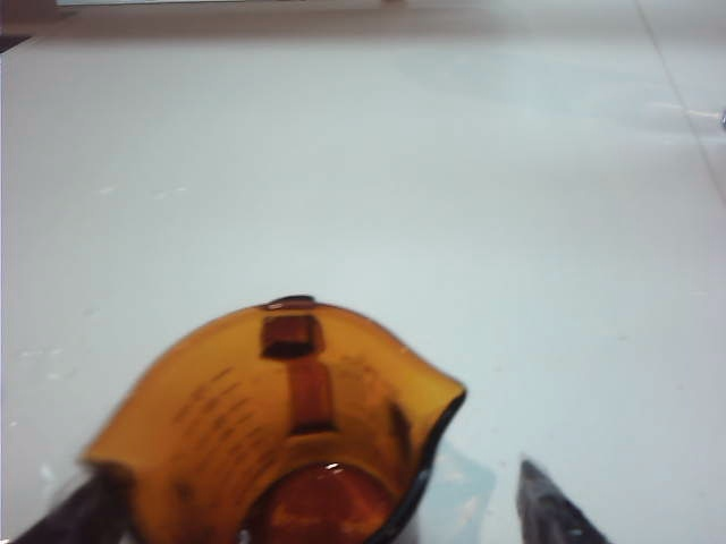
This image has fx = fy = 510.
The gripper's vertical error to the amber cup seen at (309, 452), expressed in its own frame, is 3 centimetres down.
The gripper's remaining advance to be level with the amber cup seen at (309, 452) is 3 centimetres.
